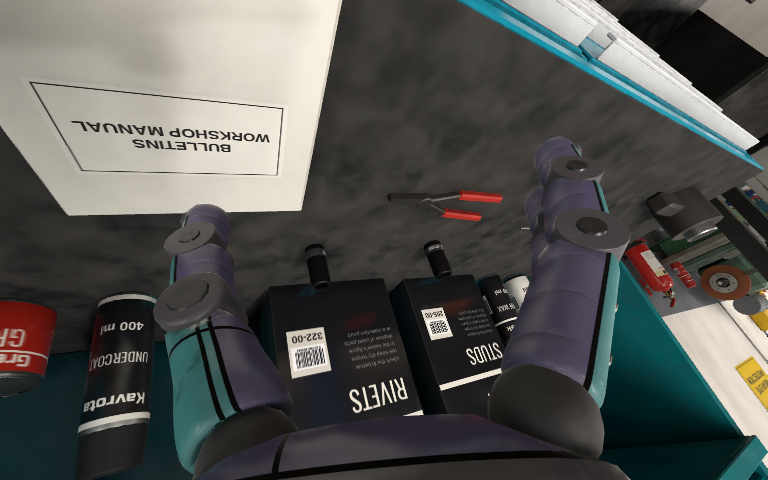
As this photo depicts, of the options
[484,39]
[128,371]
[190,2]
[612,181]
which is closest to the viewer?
[190,2]

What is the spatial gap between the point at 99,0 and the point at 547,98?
367 mm

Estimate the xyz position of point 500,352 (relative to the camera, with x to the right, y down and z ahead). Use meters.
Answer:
(0.247, 0.239, 0.686)

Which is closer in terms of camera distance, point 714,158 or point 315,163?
point 315,163

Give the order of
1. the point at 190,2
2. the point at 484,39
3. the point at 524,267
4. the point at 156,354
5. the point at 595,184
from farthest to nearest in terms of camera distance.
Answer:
the point at 524,267 → the point at 156,354 → the point at 484,39 → the point at 190,2 → the point at 595,184

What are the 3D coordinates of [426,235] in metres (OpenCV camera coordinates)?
(0.071, -0.008, 0.541)

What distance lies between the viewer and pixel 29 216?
0.963ft

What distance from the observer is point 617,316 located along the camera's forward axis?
943 mm

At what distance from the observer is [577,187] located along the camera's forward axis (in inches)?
2.57

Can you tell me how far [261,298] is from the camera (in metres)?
0.58

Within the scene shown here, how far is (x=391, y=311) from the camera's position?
0.61m

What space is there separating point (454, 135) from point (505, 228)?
1.008 ft

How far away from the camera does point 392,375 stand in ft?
1.79

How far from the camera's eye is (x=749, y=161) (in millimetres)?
660

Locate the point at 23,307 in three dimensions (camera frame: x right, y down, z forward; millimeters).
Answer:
(-435, 81, 390)

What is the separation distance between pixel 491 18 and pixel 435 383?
0.55 metres

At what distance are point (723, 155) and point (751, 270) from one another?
2.85 metres

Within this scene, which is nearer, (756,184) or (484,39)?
(484,39)

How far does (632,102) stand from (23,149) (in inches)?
22.78

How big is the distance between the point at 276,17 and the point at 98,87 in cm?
11.9

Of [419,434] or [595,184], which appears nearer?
[419,434]

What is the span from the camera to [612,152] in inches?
18.67

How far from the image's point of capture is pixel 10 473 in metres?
0.45
